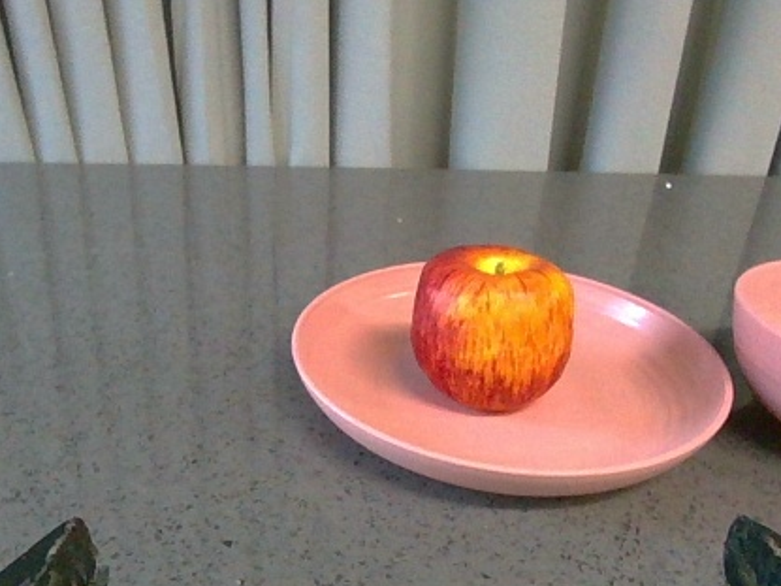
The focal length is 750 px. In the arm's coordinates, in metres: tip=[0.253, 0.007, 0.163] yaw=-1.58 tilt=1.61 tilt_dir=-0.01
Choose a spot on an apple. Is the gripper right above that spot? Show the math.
Apple: at (492, 328)
Going straight down, the gripper lands: below the image
Offset right in the image ≈ 0.058 m
Offset up in the image ≈ 0.195 m
Image right, in the arm's axes = (cos(yaw), sin(yaw)) = (cos(-1.58), sin(-1.58)) = (-0.009, -1.000)
Image up, in the arm's axes = (-sin(yaw), cos(yaw)) = (1.000, -0.009)
Move = offset right × image right + offset up × image up = 0.058 × (-0.009, -1.000) + 0.195 × (1.000, -0.009) = (0.194, -0.060) m
Target = tip + move = (0.253, 0.007) + (0.194, -0.060) = (0.447, -0.053) m
Length of the move = √(0.194² + (-0.060)²) = 0.203 m
Lined up (within 0.02 m)? 0.203 ≥ 0.02, so no
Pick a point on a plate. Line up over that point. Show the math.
Plate: at (631, 426)
Going straight down, the gripper lands: below the image
Offset right in the image ≈ 0.128 m
Offset up in the image ≈ 0.200 m
Image right, in the arm's axes = (cos(yaw), sin(yaw)) = (cos(-1.58), sin(-1.58)) = (-0.009, -1.000)
Image up, in the arm's axes = (-sin(yaw), cos(yaw)) = (1.000, -0.009)
Move = offset right × image right + offset up × image up = 0.128 × (-0.009, -1.000) + 0.200 × (1.000, -0.009) = (0.199, -0.130) m
Target = tip + move = (0.253, 0.007) + (0.199, -0.130) = (0.452, -0.123) m
Length of the move = √(0.199² + (-0.130)²) = 0.238 m
Already lined up (within 0.02 m)? 0.238 ≥ 0.02, so no
